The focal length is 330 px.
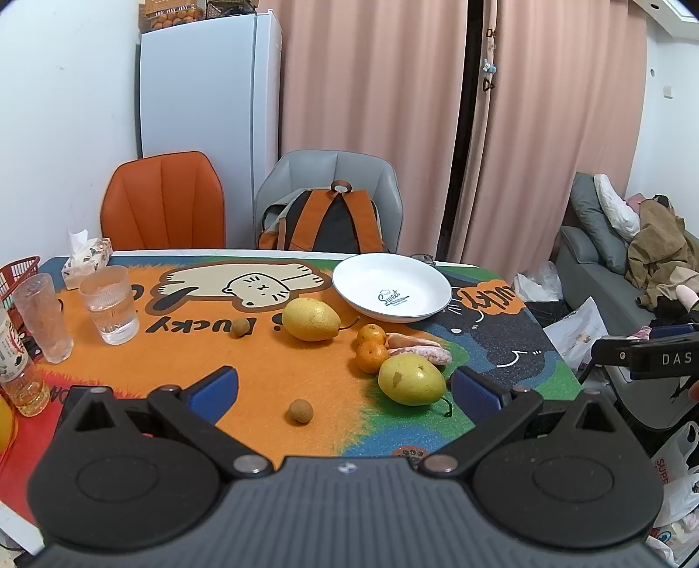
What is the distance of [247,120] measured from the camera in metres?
1.062

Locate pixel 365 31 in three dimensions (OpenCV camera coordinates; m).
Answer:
(0.099, -1.307, 1.244)

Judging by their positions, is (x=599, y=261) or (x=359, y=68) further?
(x=599, y=261)

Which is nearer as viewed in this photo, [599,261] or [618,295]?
[618,295]

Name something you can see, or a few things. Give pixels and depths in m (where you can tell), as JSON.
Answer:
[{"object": "bottle", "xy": [18, 372]}, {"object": "orange chair", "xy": [164, 200], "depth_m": 1.055}, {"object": "white plate", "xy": [392, 285], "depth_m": 0.604}, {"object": "backpack", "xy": [330, 220], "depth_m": 0.929}, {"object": "tissue pack", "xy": [86, 258], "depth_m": 0.523}, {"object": "red basket", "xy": [18, 277]}]

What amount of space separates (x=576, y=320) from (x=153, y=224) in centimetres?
208.1

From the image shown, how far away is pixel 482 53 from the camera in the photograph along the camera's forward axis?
1.274 m

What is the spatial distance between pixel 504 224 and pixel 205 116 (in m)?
1.720

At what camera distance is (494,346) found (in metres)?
0.486

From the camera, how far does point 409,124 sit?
1.504 metres

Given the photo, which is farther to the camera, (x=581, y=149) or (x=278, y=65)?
(x=581, y=149)

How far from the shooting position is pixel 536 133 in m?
1.499

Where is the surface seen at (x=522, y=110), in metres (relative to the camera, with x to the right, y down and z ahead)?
(0.991, -1.019, 1.423)

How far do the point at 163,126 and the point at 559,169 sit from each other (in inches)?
85.80

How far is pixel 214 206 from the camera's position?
3.573ft

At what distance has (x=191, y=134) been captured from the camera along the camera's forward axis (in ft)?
3.456

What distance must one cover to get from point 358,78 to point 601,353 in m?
1.652

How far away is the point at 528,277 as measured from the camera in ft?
6.696
